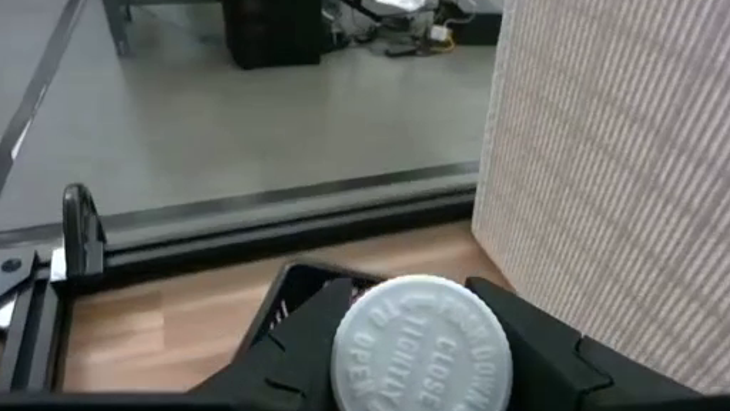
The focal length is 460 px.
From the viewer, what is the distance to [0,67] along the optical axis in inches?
98.51

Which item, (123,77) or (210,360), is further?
(123,77)

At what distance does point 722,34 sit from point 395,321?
0.15m

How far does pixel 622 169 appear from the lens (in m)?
0.19

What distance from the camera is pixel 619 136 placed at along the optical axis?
0.19 metres

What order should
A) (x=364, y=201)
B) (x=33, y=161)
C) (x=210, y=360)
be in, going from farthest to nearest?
(x=33, y=161) > (x=364, y=201) > (x=210, y=360)

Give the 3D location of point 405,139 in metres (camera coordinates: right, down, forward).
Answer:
(0.194, -0.315, 2.215)

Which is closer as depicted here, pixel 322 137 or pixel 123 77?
pixel 322 137

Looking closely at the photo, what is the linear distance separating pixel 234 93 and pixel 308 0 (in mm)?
681

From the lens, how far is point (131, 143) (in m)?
2.04

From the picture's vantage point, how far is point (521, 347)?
7.4cm

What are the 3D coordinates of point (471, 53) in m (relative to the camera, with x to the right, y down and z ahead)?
(0.716, -1.022, 3.121)

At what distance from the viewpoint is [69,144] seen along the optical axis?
2.00 m

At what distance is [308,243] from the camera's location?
29.6cm

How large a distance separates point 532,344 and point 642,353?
0.535ft

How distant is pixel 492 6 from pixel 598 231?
11.884ft

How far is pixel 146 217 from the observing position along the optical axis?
1.68m

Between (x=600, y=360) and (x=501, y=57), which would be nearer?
(x=600, y=360)

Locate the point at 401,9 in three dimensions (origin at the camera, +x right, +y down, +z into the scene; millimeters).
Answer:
(257, -1389, 3292)

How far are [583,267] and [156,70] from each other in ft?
9.20

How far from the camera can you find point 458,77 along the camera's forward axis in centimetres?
279.8

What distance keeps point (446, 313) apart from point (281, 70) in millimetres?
2779

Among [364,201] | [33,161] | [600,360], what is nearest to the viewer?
[600,360]
